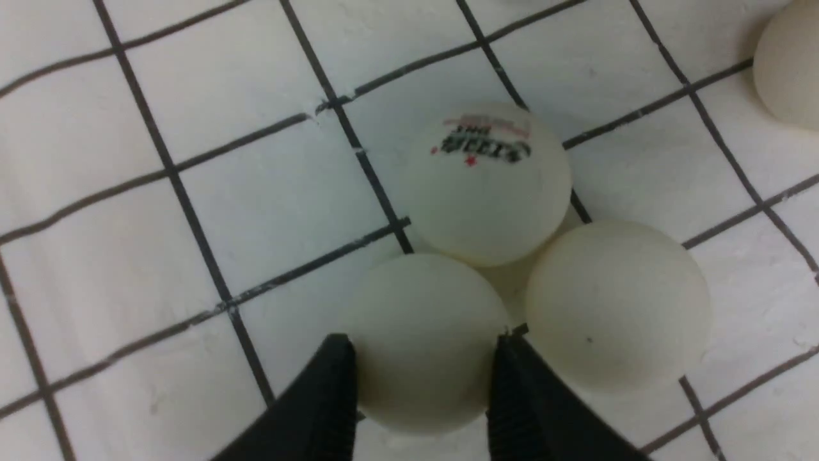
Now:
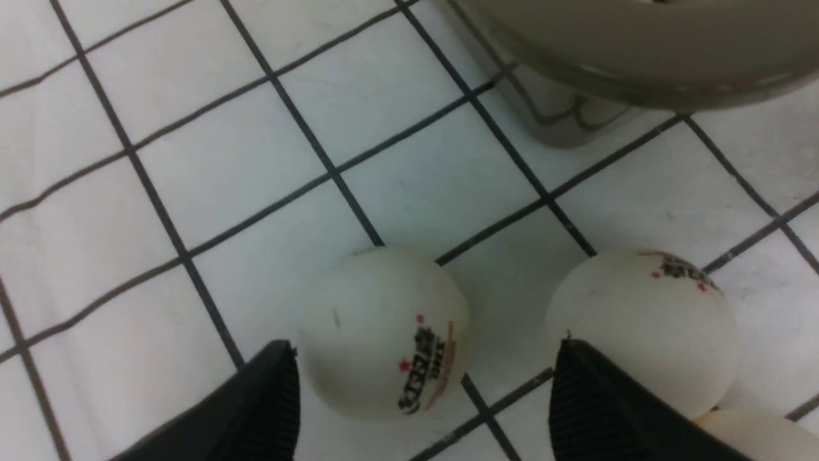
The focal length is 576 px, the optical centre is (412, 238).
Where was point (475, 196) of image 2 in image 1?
[415, 31]
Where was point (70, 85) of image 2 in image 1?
out of view
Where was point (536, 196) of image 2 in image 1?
[472, 38]
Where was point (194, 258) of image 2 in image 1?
[130, 53]
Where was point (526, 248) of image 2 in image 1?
[456, 84]
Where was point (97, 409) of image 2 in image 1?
[20, 180]
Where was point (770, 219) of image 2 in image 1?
[681, 86]
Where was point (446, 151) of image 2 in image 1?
out of view
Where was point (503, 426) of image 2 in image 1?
[411, 236]
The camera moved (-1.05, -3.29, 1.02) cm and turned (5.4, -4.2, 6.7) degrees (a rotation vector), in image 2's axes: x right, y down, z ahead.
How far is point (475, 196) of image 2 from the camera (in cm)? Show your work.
Same point in image 1: (415, 31)
Lens distortion: small
Without the rotation = (415, 31) rotated by (-5.4, 4.2, -6.7) degrees = (436, 89)
Shift in y = 89 - 196 = -107 px
Pixels from centre = 89 - 238 = -149 px
Depth = (focal length * move down - pixels from centre * move ahead) / shift = (576 * (-3.29) - (-149) * 1.02) / (-107) = (-1895.04 - (-151.98)) / (-107) = -1743.06 / (-107) = 16.3 cm
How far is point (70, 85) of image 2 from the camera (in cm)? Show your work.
Same point in image 1: out of view, so can't triangulate
Estimated depth ≈ 18.2 cm
